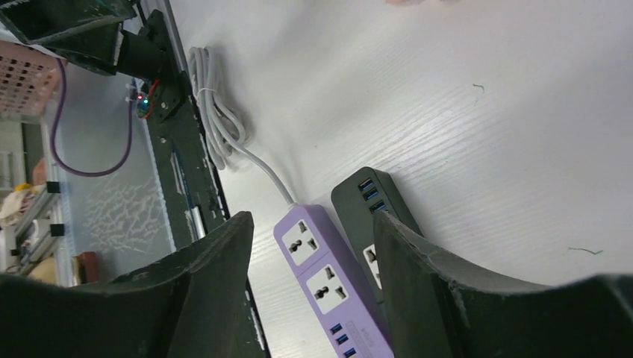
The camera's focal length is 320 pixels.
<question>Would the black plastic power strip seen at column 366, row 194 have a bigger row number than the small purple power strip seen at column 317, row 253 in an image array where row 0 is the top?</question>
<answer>no</answer>
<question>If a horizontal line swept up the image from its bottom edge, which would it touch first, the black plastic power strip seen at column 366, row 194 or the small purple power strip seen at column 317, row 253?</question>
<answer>the small purple power strip</answer>
